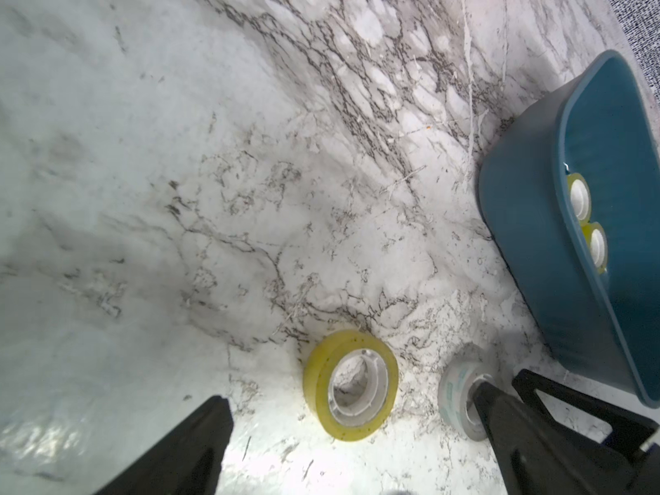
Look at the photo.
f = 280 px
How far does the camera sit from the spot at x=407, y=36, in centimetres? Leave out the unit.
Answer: 18.3
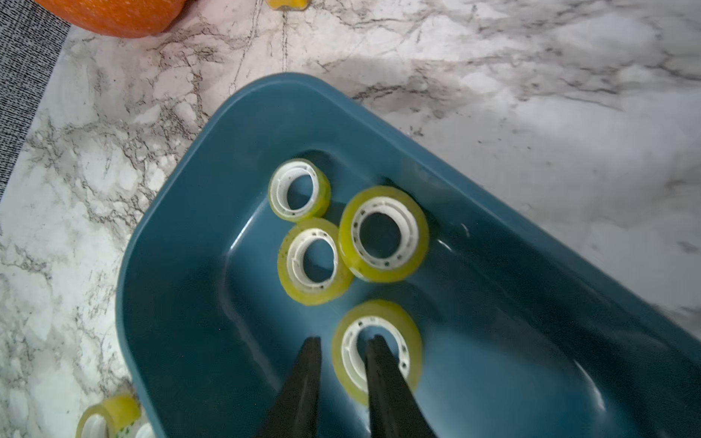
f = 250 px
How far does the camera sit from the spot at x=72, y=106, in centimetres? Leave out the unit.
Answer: 30.8
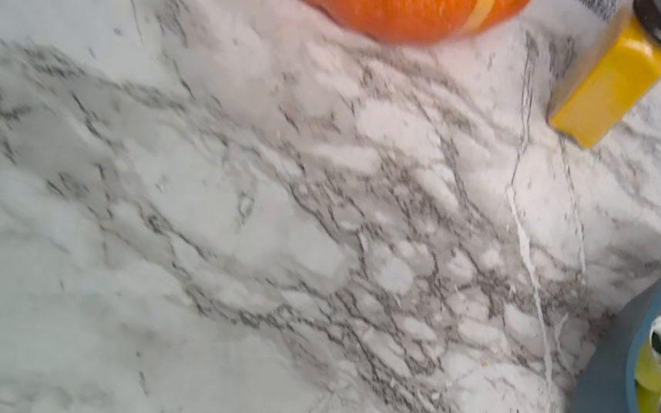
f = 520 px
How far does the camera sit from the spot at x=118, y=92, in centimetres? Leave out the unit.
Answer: 29.0
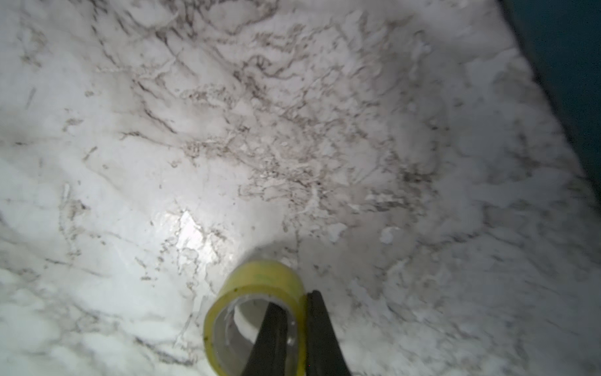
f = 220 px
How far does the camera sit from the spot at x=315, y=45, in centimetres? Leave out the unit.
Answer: 10.4
